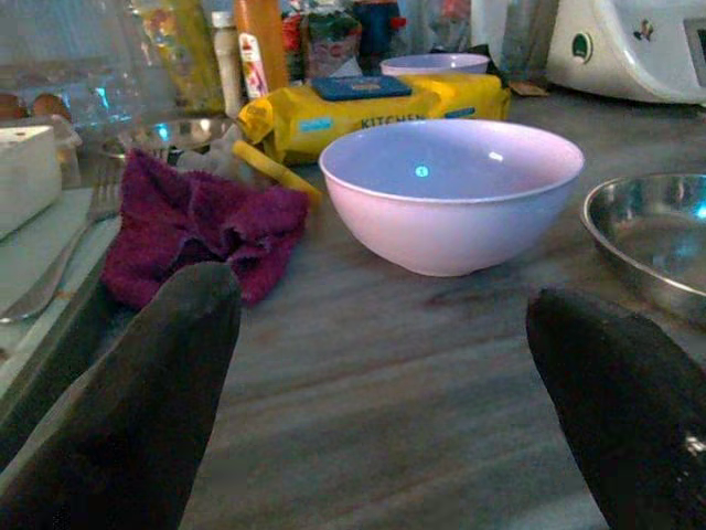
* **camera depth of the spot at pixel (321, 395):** 0.182 m.
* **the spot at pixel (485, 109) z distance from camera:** 0.419 m.
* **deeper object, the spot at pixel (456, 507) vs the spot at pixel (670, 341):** The spot at pixel (456, 507).
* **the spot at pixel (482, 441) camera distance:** 0.159 m.
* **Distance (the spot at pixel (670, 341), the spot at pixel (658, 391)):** 0.012 m.
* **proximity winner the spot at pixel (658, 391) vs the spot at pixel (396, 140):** The spot at pixel (658, 391).
